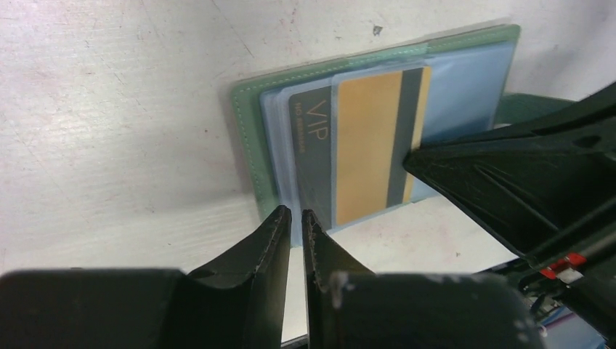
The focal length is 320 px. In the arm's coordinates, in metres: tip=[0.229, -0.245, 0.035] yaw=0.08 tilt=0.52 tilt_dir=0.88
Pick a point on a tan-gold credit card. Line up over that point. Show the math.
Tan-gold credit card: at (383, 98)
Where the gripper would land: (282, 191)
Offset right in the picture ≈ 0.054 m
Offset up in the picture ≈ 0.046 m
Picture right, in the arm's axes = (cos(yaw), sin(yaw)) = (cos(0.08), sin(0.08)) = (0.997, 0.080)
Picture up, in the arm's axes = (-sin(yaw), cos(yaw)) = (-0.080, 0.997)
Move = offset right * picture right + offset up * picture up = 0.054 * (0.997, 0.080) + 0.046 * (-0.080, 0.997) = (0.050, 0.050) m
Target = tip + move = (0.229, -0.245) + (0.050, 0.050) = (0.279, -0.195) m
Distance to move = sqrt(0.050^2 + 0.050^2) = 0.071 m
Lined up before moving (within 0.02 m)? 0.071 >= 0.02, so no
